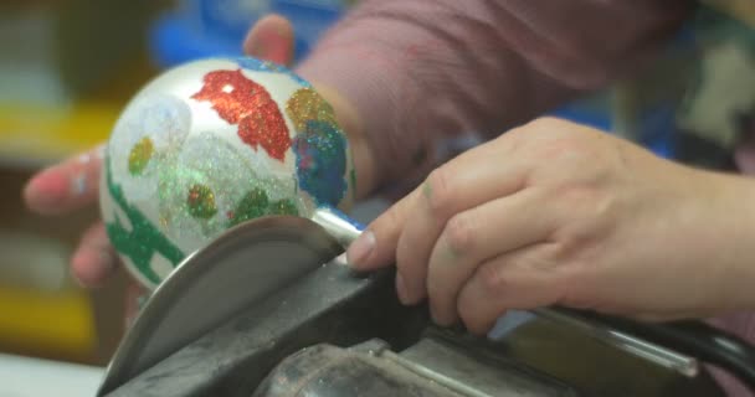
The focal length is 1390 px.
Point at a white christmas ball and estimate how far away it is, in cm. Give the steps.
Location: (217, 160)
Endpoints: (103, 210), (332, 111)
Span in pixels = sqrt((332 - 103)^2 + (210 - 111)^2) = 249 px
True span: about 9.6 cm
Distance = focal length * true span / span in pixels = 1390 * 9.6 / 249 = 53.6 cm
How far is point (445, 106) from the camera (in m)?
0.689
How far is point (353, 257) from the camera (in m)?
0.488
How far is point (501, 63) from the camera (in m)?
0.698
